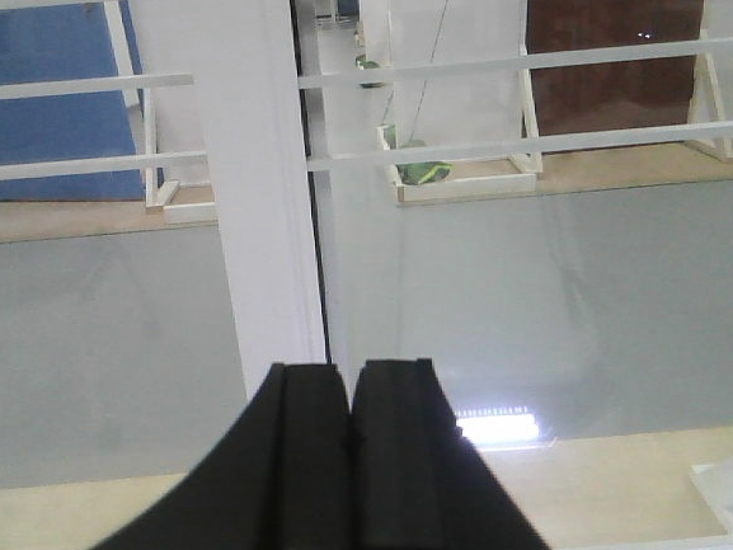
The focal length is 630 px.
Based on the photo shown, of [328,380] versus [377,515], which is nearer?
[377,515]

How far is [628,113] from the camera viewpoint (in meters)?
0.492

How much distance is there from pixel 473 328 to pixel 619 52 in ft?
0.898

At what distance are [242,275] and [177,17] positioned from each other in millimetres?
211

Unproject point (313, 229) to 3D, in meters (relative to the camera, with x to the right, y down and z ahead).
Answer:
(-0.044, -0.039, 0.525)

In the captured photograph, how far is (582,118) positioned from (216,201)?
0.297m

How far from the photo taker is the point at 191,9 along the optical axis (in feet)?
1.459

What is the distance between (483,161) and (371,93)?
108mm

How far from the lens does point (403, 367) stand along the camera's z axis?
0.108 meters

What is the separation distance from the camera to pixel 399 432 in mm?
93

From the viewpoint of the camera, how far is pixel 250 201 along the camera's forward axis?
511 mm

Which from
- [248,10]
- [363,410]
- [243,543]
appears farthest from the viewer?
[248,10]

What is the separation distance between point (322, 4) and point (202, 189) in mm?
175

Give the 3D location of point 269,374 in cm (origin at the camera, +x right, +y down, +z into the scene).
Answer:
(-1.7, 1.7, 11.1)

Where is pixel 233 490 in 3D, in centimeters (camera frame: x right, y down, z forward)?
(-1.7, 2.7, 8.0)

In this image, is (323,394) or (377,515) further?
(323,394)

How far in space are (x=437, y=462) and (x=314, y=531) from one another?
20 mm

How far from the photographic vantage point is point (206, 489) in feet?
0.265

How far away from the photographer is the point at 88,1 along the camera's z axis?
507 mm

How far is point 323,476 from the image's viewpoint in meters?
0.086

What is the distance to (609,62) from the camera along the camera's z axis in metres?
0.483

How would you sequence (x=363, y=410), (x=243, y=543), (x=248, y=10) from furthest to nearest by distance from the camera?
1. (x=248, y=10)
2. (x=363, y=410)
3. (x=243, y=543)

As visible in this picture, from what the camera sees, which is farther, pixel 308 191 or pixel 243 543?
pixel 308 191
